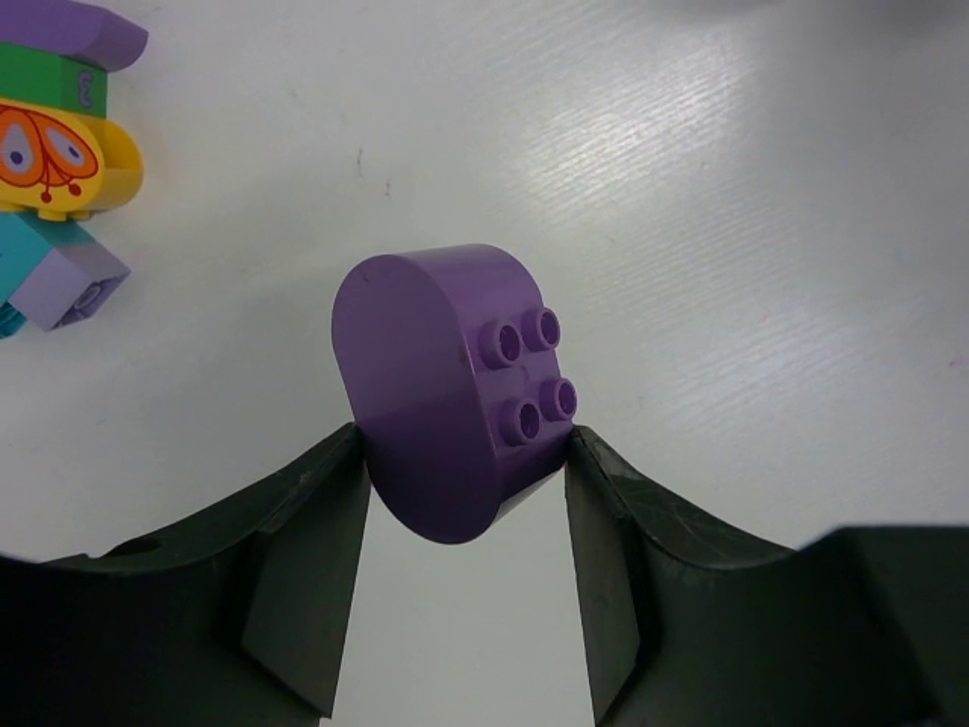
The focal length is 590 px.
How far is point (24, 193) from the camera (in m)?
0.23
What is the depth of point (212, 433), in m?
0.29
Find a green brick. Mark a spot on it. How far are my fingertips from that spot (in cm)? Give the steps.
Where the fingertips would meet: pixel (465, 436), depth ≈ 14.9 cm
Green brick: pixel (35, 76), depth ≈ 21.7 cm
Ahead = object depth - fingertip depth = 21.7 - 14.9 = 6.8 cm
Right of the fingertips ≈ -16.2 cm
Down from the fingertips ≈ -12.6 cm
Straight-line distance = √(ahead² + right² + down²) = √(6.8² + (-16.2)² + (-12.6)²) = 21.6 cm
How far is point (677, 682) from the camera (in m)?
0.07
